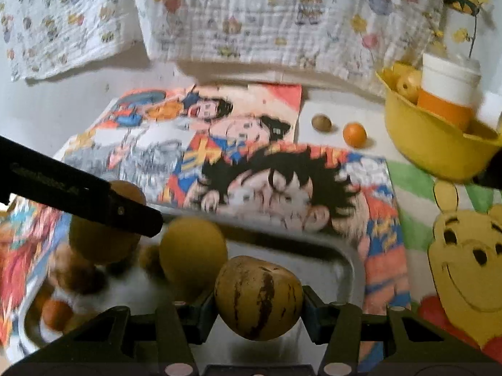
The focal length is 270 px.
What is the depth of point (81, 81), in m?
0.469
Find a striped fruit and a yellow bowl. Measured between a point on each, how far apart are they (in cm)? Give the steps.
Striped fruit: at (258, 298), depth ≈ 11.5 cm
Yellow bowl: at (433, 152), depth ≈ 27.1 cm
Offset in the image plane ≈ 24.4 cm
Depth offset = 27.1 - 11.5 = 15.6 cm
Distance = sqrt(offset in the image plane^2 + depth offset^2) = sqrt(24.4^2 + 15.6^2) = 29.0 cm
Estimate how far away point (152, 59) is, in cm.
35.7
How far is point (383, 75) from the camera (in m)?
0.306
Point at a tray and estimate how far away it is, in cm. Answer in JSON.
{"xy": [346, 256], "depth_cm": 22.6}
